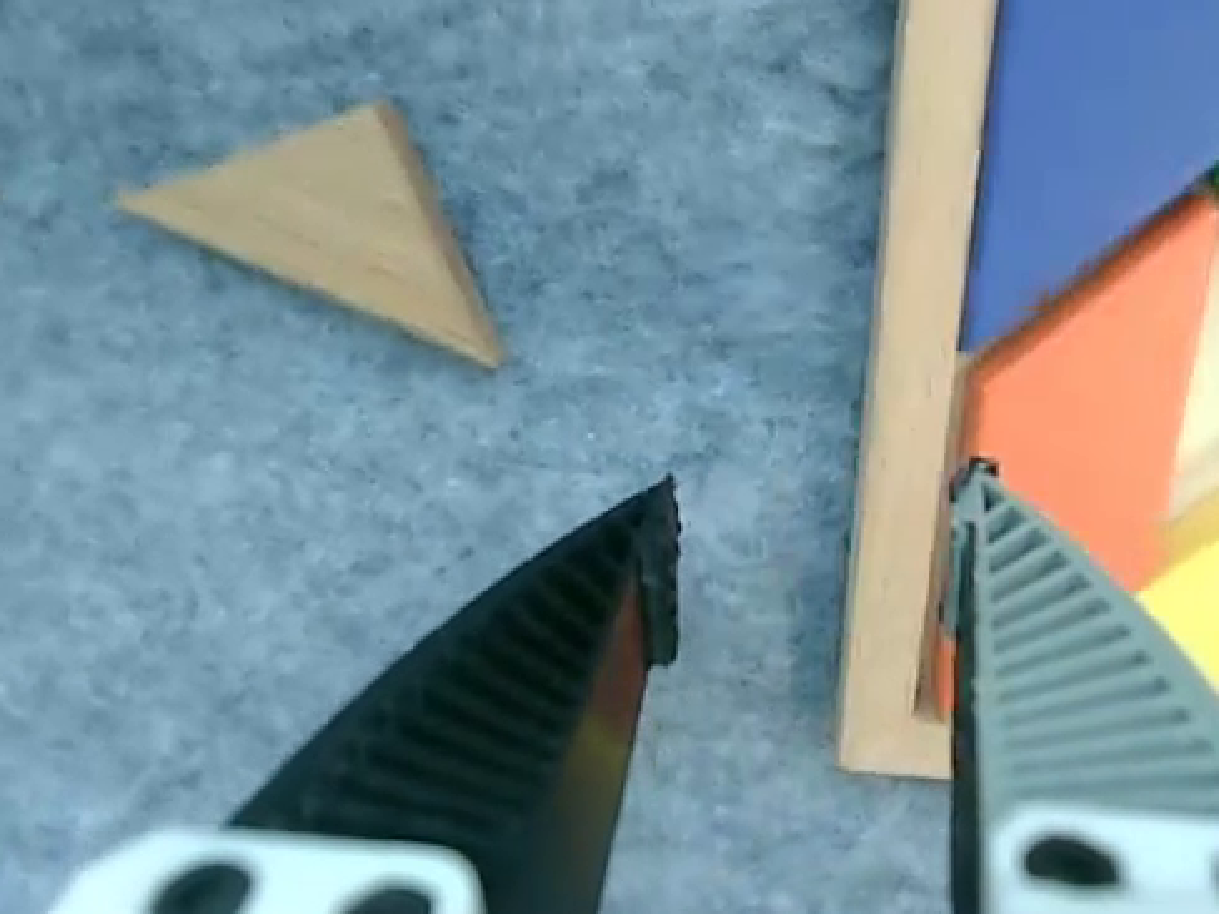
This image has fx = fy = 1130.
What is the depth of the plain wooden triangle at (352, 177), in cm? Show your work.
True size ≈ 2.4 cm
Edge pixels: (305, 289), (384, 104)
Size in pixels = √((384 - 305)² + (289 - 104)²) = 201 px
Depth = focal length × true size / size in pixels = 1130 × 2.4 / 201 = 13.5 cm
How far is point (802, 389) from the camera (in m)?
0.148
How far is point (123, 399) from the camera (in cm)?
15.0
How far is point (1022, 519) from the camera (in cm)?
11.5
